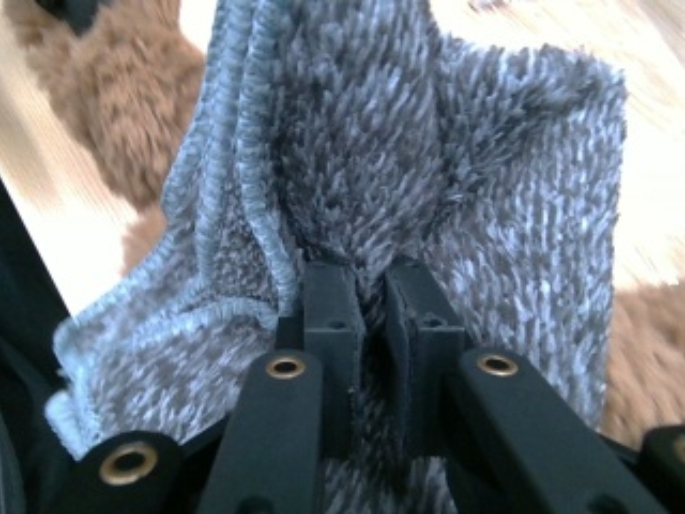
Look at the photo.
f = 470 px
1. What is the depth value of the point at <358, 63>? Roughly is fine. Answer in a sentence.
The point at <358, 63> sits about 95 mm away.
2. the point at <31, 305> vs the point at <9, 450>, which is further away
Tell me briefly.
Probably the point at <31, 305>.
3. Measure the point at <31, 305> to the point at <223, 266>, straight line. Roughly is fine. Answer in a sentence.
They're about 246 mm apart.
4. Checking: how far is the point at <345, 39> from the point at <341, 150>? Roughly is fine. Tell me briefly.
Best guess: 22 mm.
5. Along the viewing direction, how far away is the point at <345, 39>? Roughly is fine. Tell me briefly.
Somewhere near 93 mm.
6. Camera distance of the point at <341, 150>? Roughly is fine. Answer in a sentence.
It's about 102 mm away.
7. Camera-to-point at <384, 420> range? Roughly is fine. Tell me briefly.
98 mm, roughly.
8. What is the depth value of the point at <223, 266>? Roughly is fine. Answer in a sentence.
It's about 124 mm away.
